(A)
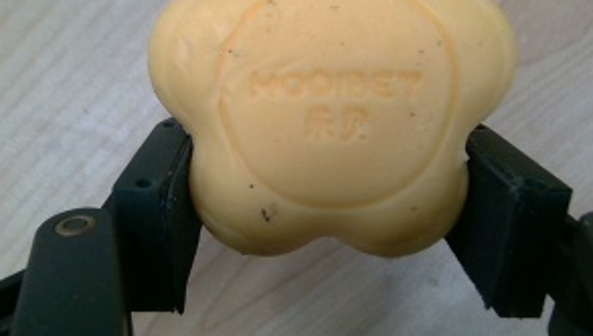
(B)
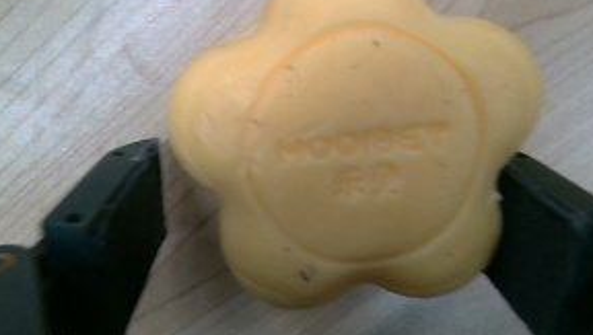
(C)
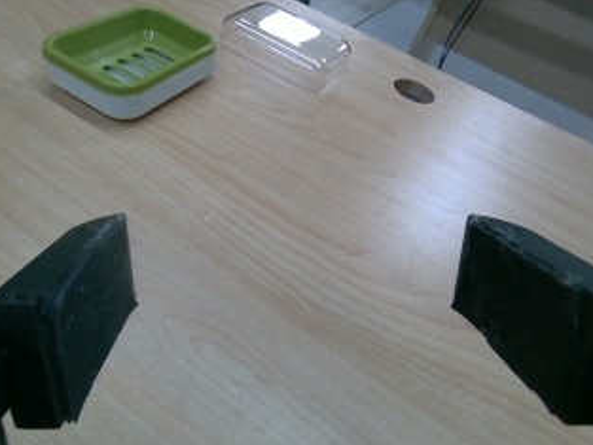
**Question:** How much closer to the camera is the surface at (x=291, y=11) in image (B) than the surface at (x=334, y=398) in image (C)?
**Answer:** 165 mm

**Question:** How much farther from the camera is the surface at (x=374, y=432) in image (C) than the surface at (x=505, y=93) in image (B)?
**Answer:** 156 mm

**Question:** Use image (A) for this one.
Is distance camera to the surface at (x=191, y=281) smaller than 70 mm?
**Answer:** no

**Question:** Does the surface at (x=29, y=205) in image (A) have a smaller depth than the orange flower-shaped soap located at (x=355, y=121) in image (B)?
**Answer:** no

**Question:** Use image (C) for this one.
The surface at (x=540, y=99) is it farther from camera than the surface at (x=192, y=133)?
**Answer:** yes

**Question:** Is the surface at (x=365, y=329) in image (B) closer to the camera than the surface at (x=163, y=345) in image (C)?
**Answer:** yes

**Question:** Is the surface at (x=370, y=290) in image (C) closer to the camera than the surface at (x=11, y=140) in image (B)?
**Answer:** no

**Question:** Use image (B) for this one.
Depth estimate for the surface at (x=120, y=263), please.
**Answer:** 68 mm

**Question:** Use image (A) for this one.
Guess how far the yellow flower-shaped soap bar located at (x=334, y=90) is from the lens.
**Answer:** 63 mm

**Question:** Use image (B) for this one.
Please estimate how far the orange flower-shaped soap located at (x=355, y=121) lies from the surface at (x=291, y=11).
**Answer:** 18 mm

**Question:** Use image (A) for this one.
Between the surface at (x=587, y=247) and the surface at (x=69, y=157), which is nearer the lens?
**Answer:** the surface at (x=587, y=247)

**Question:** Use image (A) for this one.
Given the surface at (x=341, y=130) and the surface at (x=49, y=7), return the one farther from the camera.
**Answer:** the surface at (x=49, y=7)

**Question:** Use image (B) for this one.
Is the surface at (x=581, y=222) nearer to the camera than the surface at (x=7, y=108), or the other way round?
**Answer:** the surface at (x=581, y=222)

